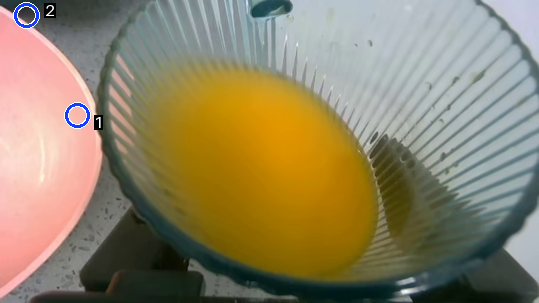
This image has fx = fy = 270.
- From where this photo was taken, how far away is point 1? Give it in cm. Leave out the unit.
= 13.4
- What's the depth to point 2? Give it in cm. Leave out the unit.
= 19.9
